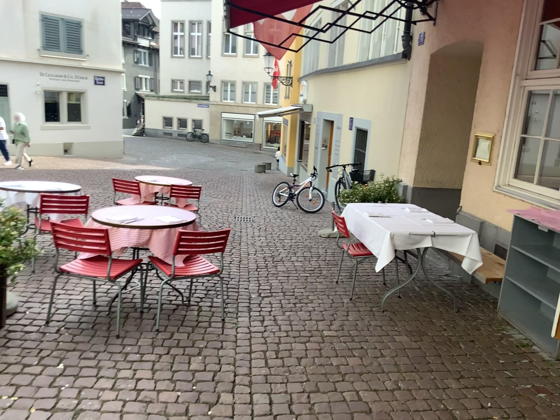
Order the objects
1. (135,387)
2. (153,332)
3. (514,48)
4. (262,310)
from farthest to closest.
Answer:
(514,48) → (262,310) → (153,332) → (135,387)

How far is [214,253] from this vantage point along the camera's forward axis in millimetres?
3367

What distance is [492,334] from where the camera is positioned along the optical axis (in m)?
3.58

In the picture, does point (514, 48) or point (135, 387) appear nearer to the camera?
point (135, 387)

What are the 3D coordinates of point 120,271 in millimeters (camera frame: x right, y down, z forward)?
(-1078, 424, 3223)

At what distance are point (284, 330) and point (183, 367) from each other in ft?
3.03

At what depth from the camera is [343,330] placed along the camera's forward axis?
3602 millimetres

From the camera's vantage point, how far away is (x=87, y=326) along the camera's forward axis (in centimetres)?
341

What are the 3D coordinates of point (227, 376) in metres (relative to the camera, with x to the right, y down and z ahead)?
(-0.29, 1.01, 2.82)

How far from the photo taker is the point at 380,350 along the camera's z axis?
10.8ft

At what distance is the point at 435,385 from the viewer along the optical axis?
2820 millimetres

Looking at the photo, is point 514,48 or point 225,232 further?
point 514,48

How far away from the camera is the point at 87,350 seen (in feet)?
10.00

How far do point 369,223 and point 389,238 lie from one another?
357mm

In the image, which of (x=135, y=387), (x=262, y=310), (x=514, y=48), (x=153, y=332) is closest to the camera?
(x=135, y=387)

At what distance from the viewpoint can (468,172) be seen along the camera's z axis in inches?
187

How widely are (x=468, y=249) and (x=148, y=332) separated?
2595 mm

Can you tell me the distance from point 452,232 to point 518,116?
57.9 inches

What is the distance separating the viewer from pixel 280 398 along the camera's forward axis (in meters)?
2.58

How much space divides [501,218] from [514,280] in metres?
0.89

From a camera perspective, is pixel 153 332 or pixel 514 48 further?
pixel 514 48

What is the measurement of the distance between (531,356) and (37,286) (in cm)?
397

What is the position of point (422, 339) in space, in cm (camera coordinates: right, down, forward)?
(111, 97, 350)
